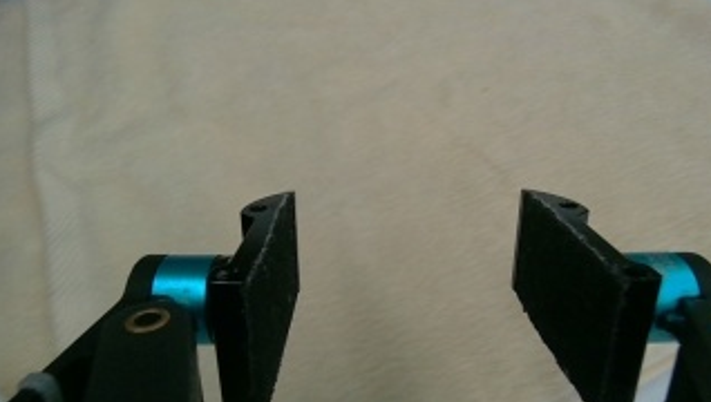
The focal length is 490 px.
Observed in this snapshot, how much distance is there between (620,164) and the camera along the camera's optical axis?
219 millimetres

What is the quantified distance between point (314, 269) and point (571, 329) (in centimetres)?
12.1

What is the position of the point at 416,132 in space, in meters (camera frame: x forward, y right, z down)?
(0.233, 0.029, -0.033)

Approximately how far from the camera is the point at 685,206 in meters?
0.203

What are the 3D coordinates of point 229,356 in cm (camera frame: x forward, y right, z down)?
(7.2, -1.9, 2.3)

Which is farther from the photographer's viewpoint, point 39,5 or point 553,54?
point 39,5

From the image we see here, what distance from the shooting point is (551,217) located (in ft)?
0.292

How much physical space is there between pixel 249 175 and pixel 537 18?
0.195 metres

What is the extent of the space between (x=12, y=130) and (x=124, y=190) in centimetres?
8.0

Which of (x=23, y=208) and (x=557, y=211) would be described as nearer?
(x=557, y=211)

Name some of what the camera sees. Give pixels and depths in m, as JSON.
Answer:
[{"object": "towel", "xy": [410, 88], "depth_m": 0.252}]

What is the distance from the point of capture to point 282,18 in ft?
0.961

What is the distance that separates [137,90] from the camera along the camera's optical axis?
0.259 m

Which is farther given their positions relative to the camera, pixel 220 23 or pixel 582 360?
pixel 220 23

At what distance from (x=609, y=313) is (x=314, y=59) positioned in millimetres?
227

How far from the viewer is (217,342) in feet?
0.235

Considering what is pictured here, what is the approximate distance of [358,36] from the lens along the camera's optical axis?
27.9 cm

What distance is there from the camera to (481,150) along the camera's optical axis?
0.225 m
